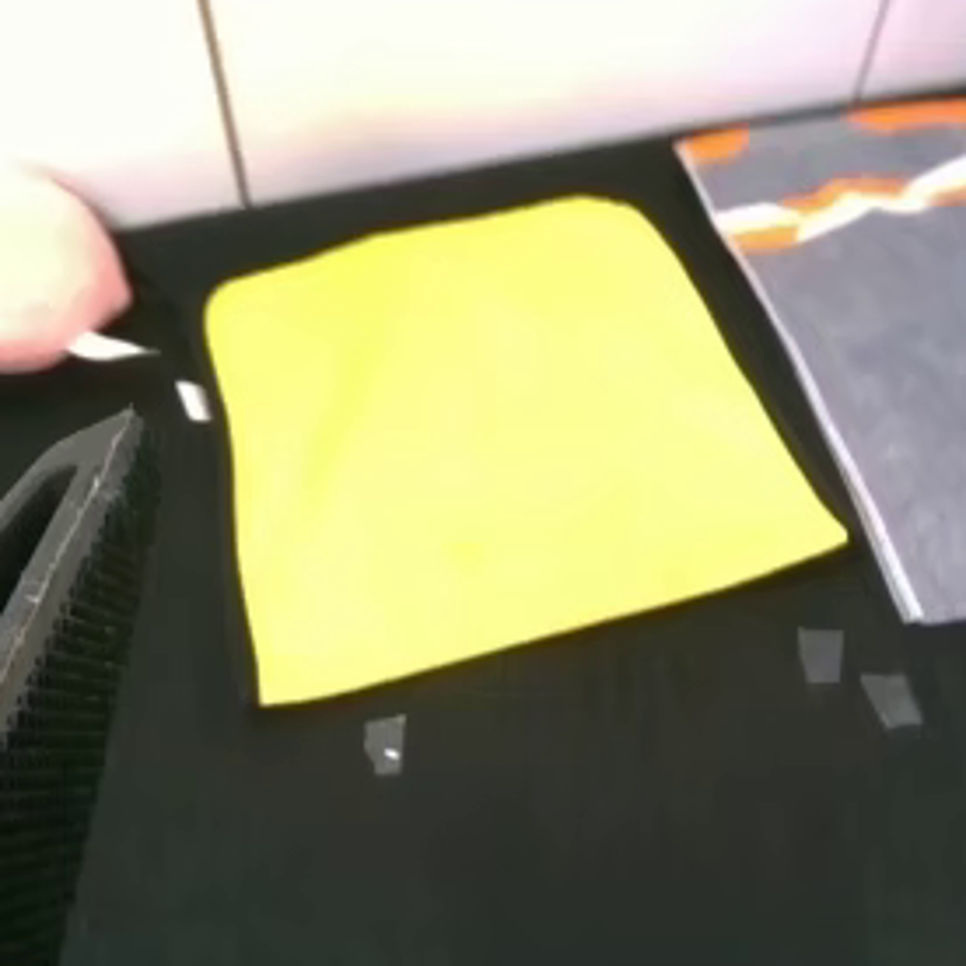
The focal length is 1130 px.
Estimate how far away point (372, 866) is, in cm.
47.9
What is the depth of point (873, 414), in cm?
61.4
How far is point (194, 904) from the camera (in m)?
0.47
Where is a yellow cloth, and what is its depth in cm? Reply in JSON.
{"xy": [516, 474], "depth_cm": 58.6}
